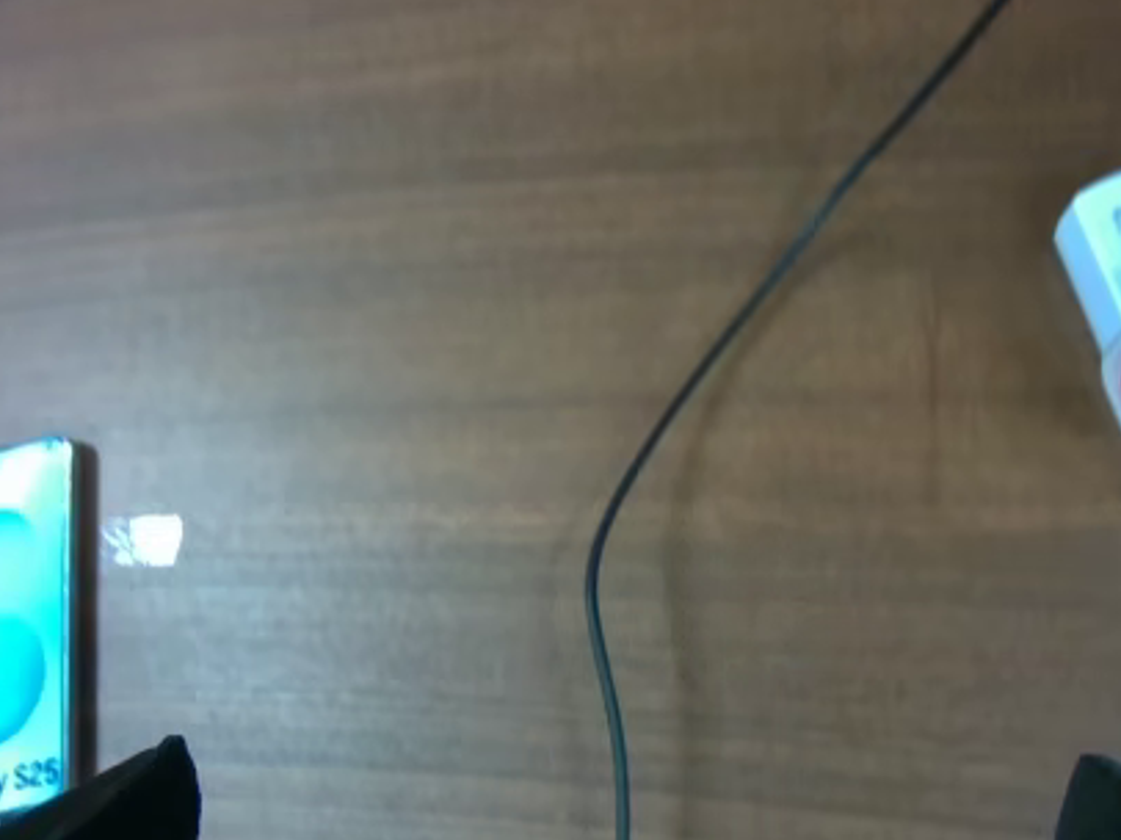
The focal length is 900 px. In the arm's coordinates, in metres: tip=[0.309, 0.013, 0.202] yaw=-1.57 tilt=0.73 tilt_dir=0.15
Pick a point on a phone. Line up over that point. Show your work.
Phone: pixel (9, 562)
Spot straight below the gripper: (717, 756)
Error right in the picture: about -0.277 m
Error up in the picture: about 0.070 m
Picture right, in the arm's axes = (cos(yaw), sin(yaw)) = (cos(-1.57), sin(-1.57)) = (0.001, -1.000)
Picture up, in the arm's axes = (-sin(yaw), cos(yaw)) = (1.000, 0.001)
Move = error right * picture right + error up * picture up = -0.277 * (0.001, -1.000) + 0.070 * (1.000, 0.001) = (0.070, 0.277) m
New position = tip + move = (0.309, 0.013) + (0.070, 0.277) = (0.379, 0.290) m
Length of the move = sqrt(0.070^2 + 0.277^2) = 0.286 m
Lined up to begin with (within 0.02 m)? 0.286 >= 0.02, so no
